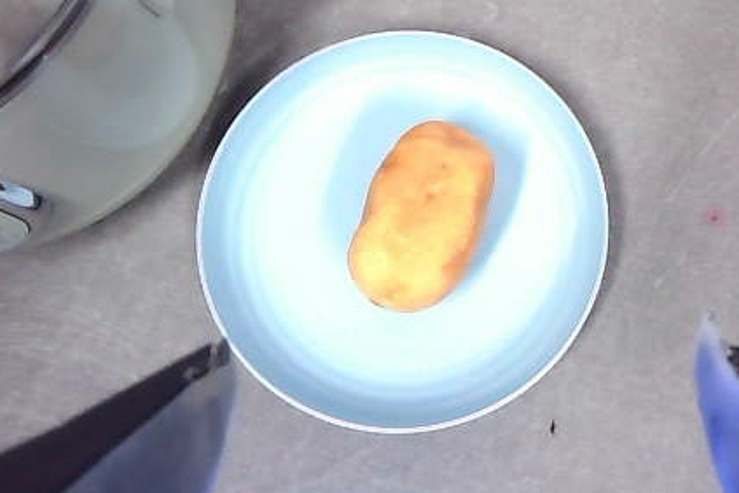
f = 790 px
Sanity check: how long is the brown potato really? -> 9cm
will need to grip the brown potato, how wide is it -> 5cm
I'm curious how wide the plate is. -> 20cm
